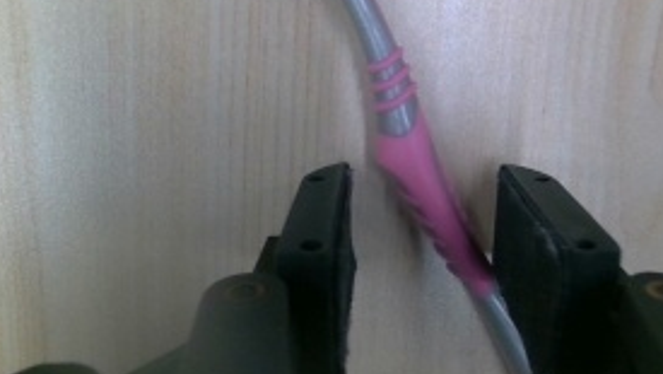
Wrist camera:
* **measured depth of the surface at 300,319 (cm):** 7.2
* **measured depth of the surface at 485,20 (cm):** 10.1
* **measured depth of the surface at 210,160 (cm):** 10.7
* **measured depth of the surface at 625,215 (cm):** 11.1
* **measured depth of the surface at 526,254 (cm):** 7.7
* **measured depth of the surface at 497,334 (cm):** 11.3
